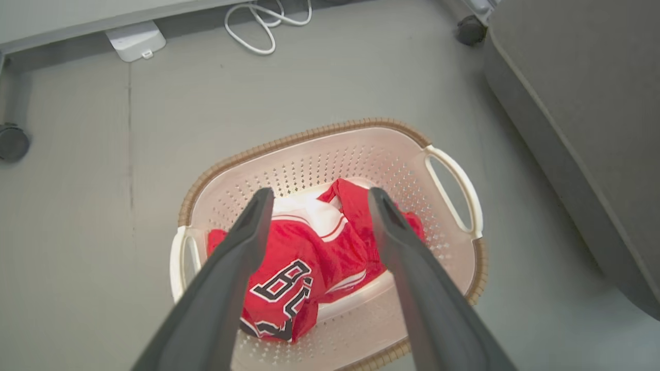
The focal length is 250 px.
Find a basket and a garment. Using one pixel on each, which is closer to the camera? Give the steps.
Basket: pixel (369, 151), depth ≈ 34.9 cm
Garment: pixel (322, 259), depth ≈ 30.5 cm
Compare the depths: 30.5 < 34.9
Closer to the camera: garment
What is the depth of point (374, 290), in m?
0.36
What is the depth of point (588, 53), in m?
0.30
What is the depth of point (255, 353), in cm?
26.0
